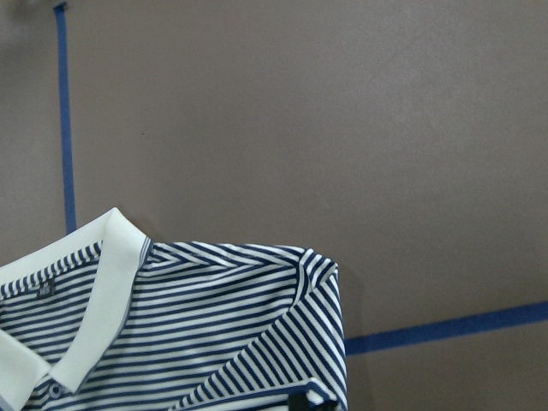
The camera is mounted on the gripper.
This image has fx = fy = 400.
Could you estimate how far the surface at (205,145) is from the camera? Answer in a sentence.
The camera sees the surface at (205,145) at a depth of 0.301 m.

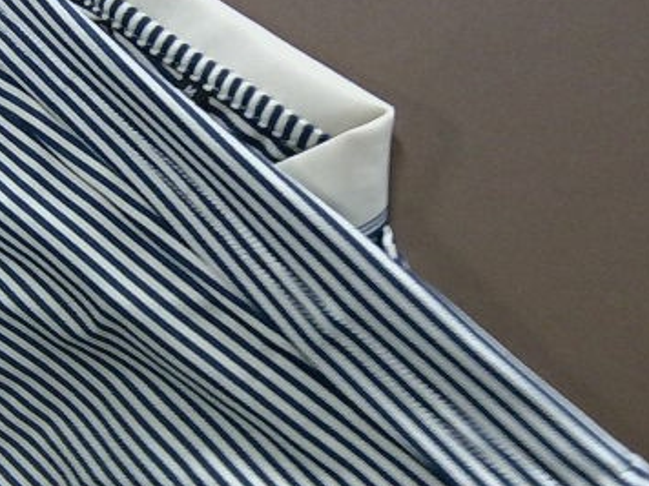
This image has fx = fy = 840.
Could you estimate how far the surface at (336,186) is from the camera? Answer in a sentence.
The camera sees the surface at (336,186) at a depth of 0.308 m.

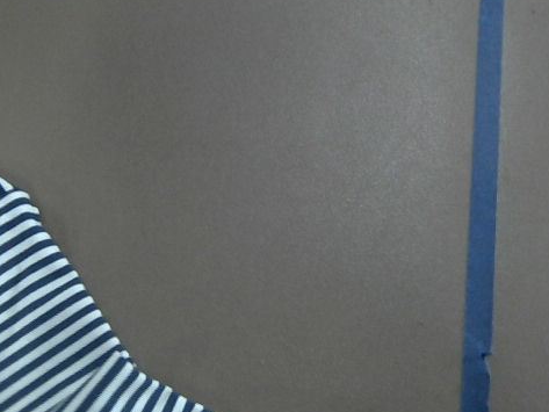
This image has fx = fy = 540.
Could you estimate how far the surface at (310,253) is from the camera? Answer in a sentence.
The camera sees the surface at (310,253) at a depth of 0.205 m.

